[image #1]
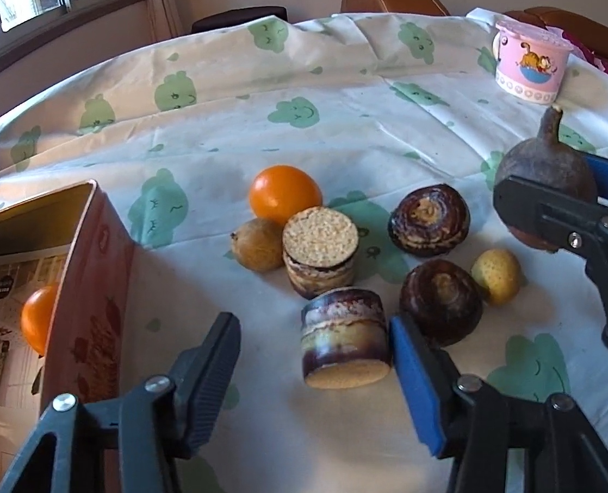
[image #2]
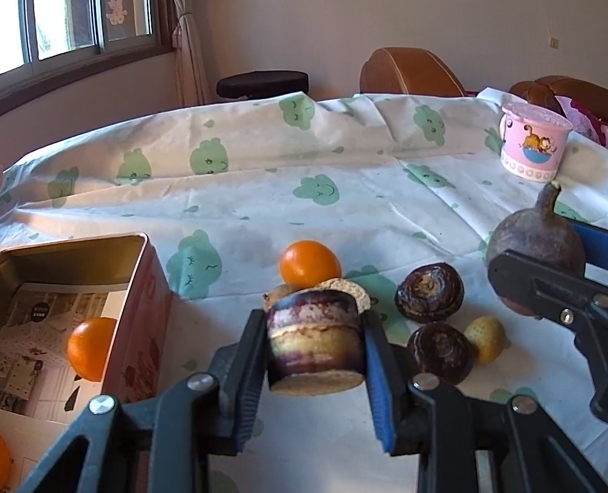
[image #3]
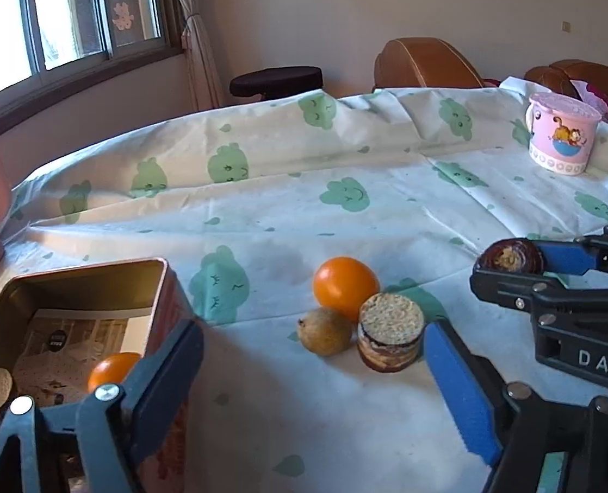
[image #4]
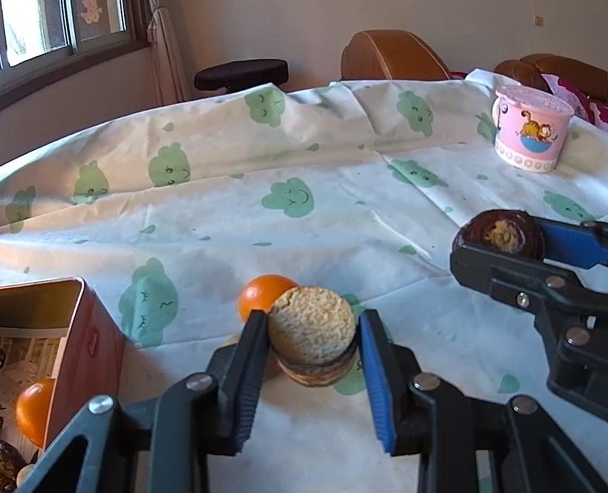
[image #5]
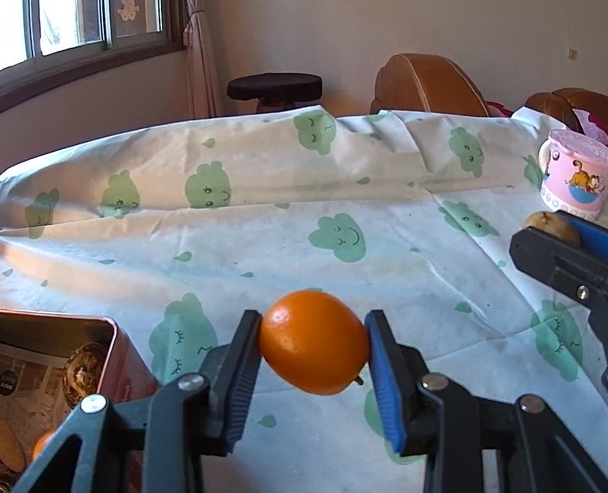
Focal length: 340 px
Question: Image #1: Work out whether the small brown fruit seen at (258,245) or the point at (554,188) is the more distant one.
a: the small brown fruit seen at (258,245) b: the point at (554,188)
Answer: a

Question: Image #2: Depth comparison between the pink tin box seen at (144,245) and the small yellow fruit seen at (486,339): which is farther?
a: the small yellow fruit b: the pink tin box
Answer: b

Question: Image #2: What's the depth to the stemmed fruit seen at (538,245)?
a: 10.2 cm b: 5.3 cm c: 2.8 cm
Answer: a

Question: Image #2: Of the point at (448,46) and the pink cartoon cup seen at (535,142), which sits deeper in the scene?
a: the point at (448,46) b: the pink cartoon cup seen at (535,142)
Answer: a

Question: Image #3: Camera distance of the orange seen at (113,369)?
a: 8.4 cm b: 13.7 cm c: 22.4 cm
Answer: b

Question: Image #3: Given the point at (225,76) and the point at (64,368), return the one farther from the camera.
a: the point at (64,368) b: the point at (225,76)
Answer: b

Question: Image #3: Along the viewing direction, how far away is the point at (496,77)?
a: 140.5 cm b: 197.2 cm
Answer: b

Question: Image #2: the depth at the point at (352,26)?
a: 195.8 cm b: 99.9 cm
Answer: a

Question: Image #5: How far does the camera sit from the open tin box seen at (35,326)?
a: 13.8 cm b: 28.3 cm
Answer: a

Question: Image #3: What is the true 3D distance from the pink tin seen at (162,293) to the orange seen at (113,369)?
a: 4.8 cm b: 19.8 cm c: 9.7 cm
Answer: a

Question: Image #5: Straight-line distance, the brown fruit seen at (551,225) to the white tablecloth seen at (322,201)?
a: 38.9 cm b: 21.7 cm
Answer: b

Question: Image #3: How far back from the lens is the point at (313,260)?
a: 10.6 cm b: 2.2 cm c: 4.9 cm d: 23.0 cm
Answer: d

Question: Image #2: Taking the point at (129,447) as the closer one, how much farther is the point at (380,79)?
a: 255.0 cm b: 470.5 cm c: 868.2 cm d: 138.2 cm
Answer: d

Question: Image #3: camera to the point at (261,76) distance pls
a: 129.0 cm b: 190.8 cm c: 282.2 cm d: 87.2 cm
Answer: b

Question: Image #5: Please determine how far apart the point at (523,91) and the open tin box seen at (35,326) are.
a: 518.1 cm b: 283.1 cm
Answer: b

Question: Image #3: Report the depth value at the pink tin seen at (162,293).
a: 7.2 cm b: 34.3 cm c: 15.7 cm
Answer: c

